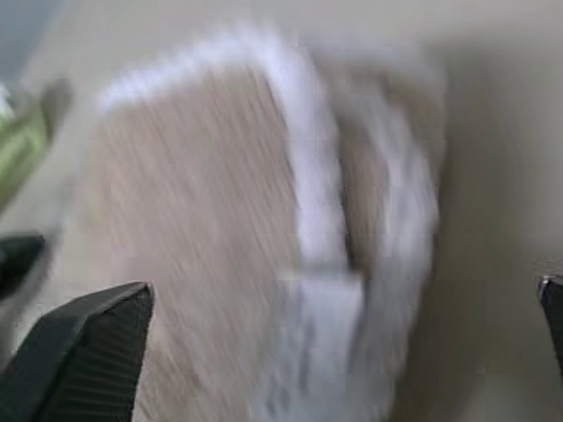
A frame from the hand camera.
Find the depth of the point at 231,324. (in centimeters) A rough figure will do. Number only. 12
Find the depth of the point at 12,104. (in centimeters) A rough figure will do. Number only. 44
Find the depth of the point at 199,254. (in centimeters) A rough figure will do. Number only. 13
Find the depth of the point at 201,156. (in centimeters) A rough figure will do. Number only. 13
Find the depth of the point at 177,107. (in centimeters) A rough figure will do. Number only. 14
